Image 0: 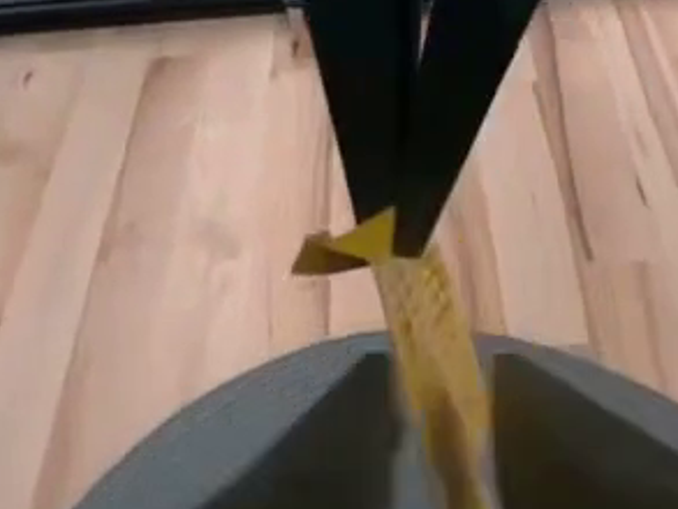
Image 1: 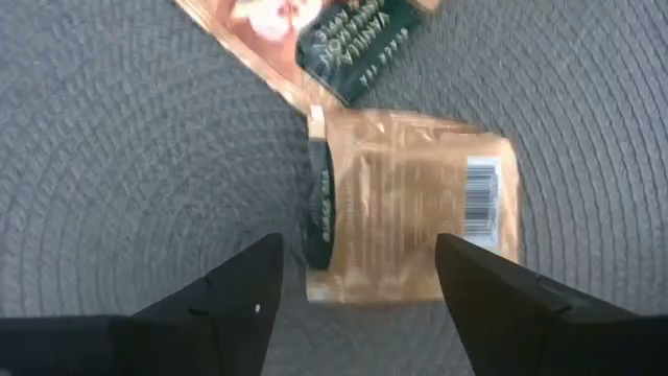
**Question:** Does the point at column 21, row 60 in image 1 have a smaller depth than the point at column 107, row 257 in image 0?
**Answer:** Yes

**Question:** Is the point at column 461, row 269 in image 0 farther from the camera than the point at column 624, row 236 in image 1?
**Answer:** Yes

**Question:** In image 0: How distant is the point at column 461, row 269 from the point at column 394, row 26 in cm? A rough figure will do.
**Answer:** 33

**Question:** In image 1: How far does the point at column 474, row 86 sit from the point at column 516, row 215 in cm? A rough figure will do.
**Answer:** 5

